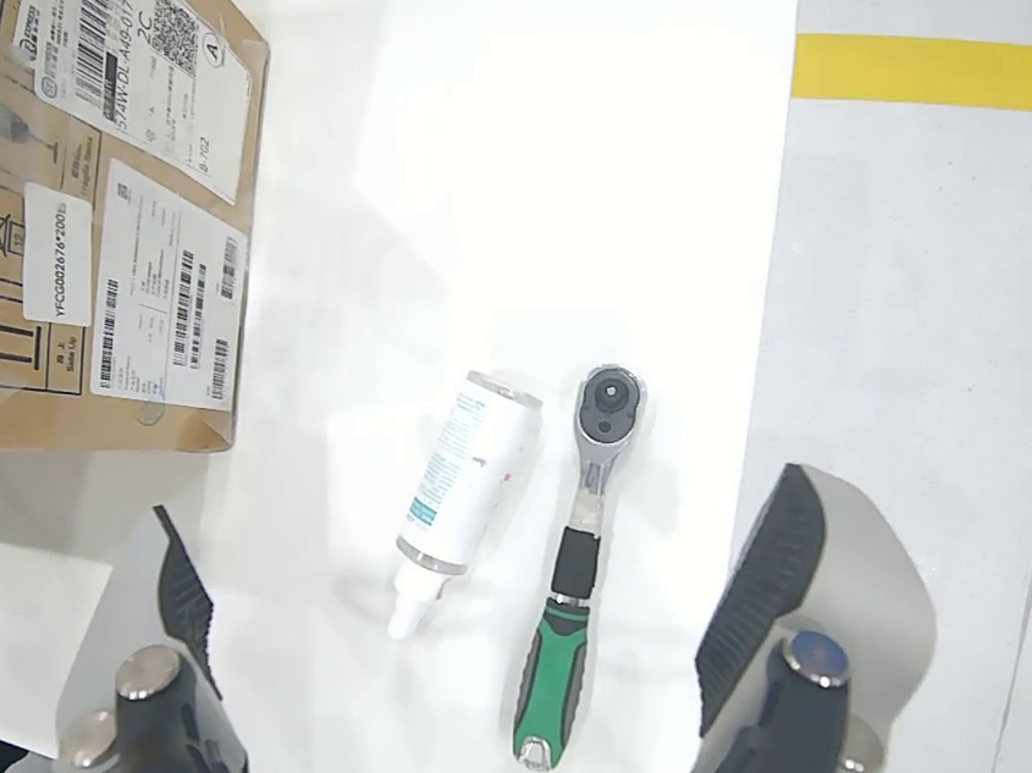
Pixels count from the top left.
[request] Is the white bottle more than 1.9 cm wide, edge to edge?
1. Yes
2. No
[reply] 1
